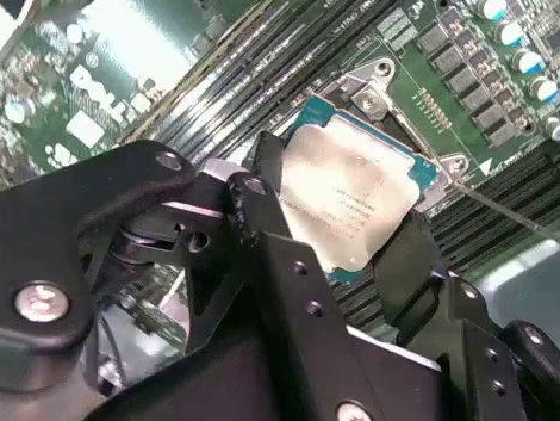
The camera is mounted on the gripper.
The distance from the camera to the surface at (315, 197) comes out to 14.4 cm.
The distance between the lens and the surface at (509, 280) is 23.5 cm.
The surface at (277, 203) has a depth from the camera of 11.2 cm.
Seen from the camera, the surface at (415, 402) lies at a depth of 7.8 cm.
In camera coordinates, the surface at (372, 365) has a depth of 8.2 cm.
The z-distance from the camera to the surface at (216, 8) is 18.8 cm.
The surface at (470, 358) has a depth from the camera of 8.7 cm.
